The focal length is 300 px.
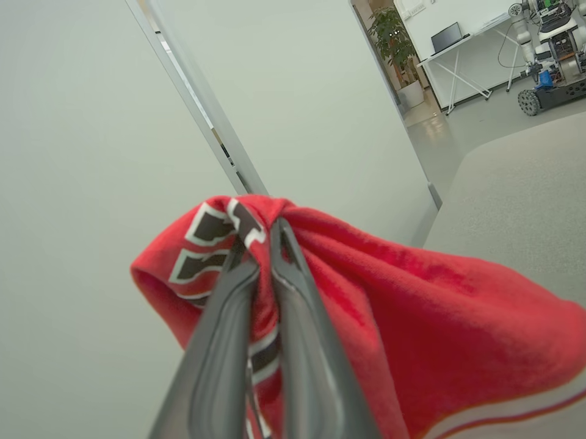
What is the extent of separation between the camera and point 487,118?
247.3cm

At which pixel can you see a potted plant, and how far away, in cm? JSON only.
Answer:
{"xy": [393, 35], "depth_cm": 384.6}

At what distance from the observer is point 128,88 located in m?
0.56

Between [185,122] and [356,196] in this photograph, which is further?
[356,196]

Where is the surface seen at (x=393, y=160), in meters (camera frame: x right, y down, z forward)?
(0.399, -0.236, 1.253)

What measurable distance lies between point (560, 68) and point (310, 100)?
71.79 inches

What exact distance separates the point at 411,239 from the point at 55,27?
1.26 m

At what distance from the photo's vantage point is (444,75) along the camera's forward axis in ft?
10.48

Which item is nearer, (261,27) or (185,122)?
(185,122)

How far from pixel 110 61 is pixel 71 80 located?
9.1 cm

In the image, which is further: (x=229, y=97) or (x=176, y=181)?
(x=229, y=97)

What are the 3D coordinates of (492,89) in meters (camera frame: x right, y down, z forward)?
(1.870, -1.224, 2.991)

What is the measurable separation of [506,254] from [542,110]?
1.93 meters

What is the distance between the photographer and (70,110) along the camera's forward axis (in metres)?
0.48

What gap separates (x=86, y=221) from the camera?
0.47 m

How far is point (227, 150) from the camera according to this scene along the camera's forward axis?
0.72 m

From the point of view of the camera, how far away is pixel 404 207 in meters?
1.26

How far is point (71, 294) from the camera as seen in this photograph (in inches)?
17.30
